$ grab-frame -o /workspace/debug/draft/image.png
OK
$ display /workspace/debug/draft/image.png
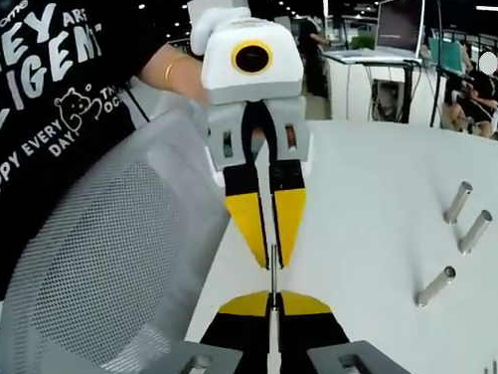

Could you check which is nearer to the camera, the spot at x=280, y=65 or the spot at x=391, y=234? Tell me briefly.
the spot at x=280, y=65
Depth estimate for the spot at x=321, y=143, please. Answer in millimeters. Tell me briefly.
Somewhere near 415 mm.
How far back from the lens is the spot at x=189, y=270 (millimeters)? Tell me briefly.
Roughly 282 mm.
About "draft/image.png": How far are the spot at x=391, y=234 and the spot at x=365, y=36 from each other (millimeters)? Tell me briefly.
Estimated: 3985 mm.
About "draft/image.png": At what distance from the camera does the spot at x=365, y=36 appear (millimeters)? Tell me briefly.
Somewhere near 2557 mm.
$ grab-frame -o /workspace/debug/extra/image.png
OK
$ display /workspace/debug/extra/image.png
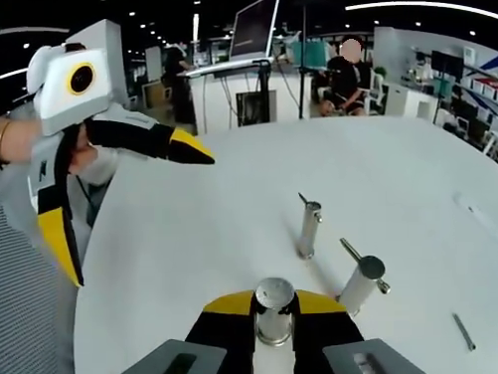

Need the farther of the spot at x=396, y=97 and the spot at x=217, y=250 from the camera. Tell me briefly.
The spot at x=396, y=97 is the more distant one.
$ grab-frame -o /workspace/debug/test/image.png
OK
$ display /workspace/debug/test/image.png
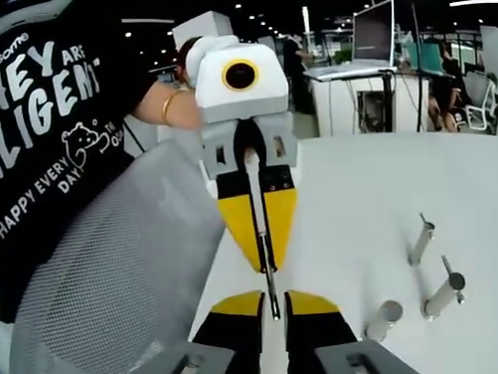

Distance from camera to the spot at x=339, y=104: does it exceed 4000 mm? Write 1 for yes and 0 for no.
0
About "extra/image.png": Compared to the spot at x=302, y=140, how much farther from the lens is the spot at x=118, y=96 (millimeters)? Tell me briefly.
The spot at x=118, y=96 is farther by 2669 mm.
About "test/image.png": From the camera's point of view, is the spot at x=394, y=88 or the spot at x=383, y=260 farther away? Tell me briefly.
The more distant is the spot at x=394, y=88.
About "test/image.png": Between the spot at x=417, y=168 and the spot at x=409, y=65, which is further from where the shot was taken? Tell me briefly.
I'd go with the spot at x=409, y=65.
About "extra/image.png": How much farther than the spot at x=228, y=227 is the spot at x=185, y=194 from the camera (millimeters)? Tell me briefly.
Roughly 61 mm.
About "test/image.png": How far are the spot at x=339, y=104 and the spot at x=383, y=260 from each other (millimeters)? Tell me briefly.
Close to 1862 mm.
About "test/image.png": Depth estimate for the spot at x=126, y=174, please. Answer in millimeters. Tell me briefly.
Close to 264 mm.
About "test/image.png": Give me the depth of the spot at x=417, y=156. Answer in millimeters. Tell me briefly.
361 mm or so.
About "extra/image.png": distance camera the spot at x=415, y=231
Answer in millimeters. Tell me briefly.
Close to 201 mm.
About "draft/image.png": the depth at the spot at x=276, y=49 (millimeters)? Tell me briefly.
That's 117 mm.
